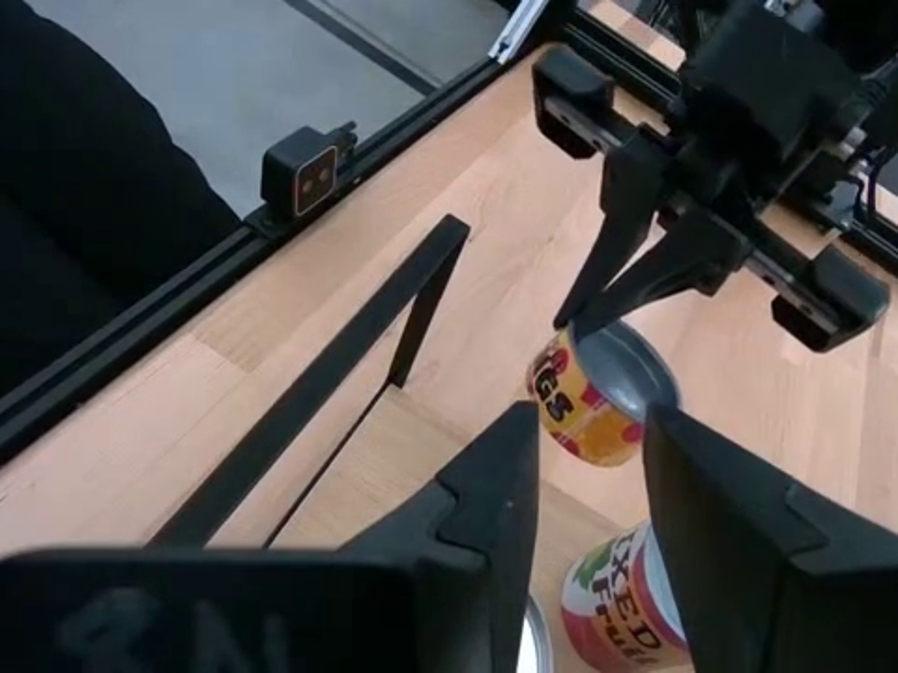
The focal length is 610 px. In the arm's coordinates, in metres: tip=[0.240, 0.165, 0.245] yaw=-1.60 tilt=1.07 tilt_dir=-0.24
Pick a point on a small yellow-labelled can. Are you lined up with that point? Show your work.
Small yellow-labelled can: at (592, 400)
Where the gripper would land, going straight down: below the picture
Gap right in the picture ≈ 0.058 m
Gap up in the picture ≈ 0.088 m
Picture right, in the arm's axes = (cos(yaw), sin(yaw)) = (cos(-1.60), sin(-1.60)) = (-0.029, -1.000)
Picture up, in the arm's axes = (-sin(yaw), cos(yaw)) = (1.000, -0.029)
Move = gap right × picture right + gap up × picture up = 0.058 × (-0.029, -1.000) + 0.088 × (1.000, -0.029) = (0.086, -0.061) m
Goal = tip + move = (0.240, 0.165) + (0.086, -0.061) = (0.326, 0.104) m
Length of the move = √(0.086² + (-0.061)²) = 0.105 m
Lined up (within 0.02 m)? 0.105 ≥ 0.02, so no
